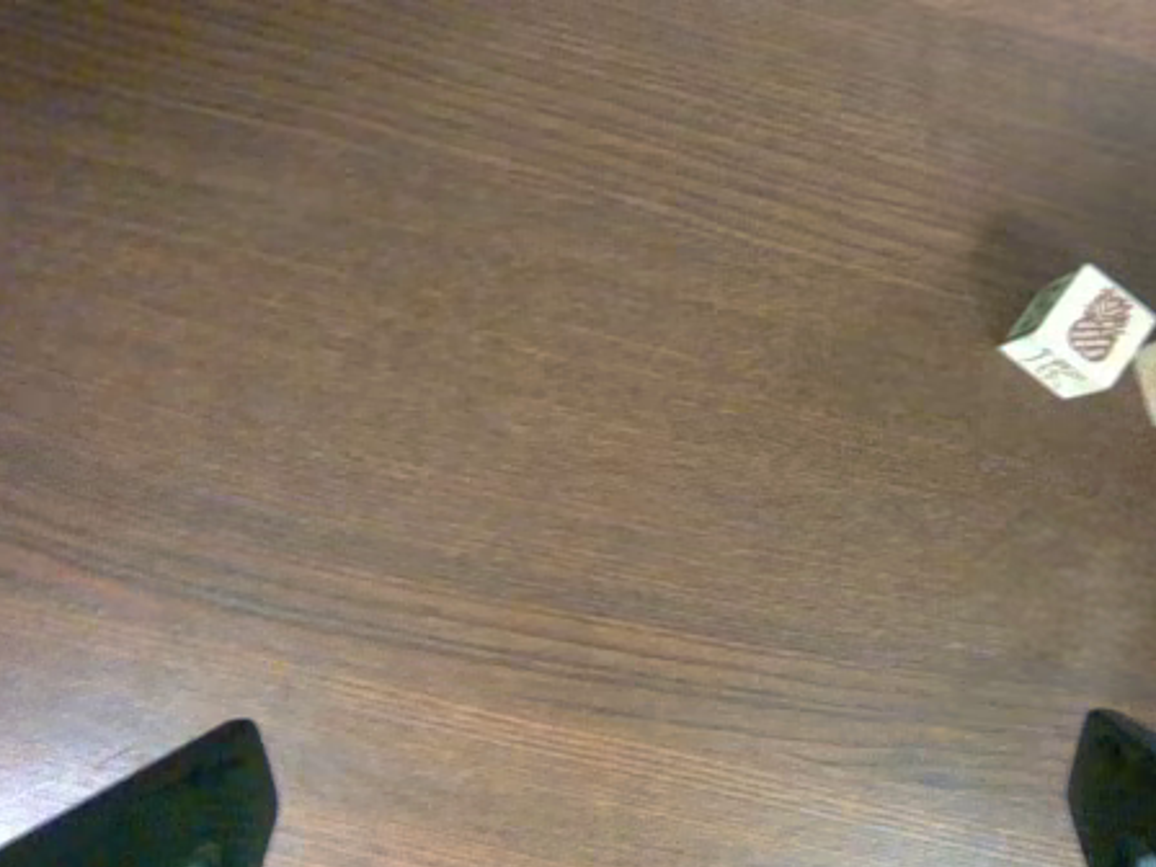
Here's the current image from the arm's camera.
The pale block @ x=1085, y=323: how wide? [cm]
Answer: 3.6 cm
